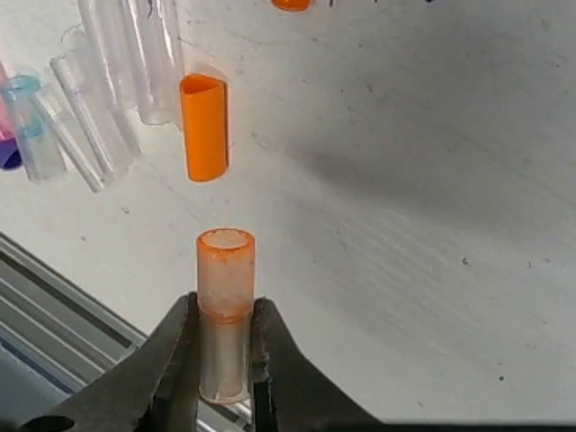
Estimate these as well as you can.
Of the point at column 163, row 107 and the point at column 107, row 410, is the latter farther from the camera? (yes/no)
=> no
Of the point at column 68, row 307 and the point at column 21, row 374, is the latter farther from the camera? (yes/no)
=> yes
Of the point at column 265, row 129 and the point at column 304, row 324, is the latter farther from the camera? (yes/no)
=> yes
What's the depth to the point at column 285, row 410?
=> 82 millimeters
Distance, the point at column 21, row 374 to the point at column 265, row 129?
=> 297 millimeters
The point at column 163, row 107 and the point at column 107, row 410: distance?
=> 117 millimeters
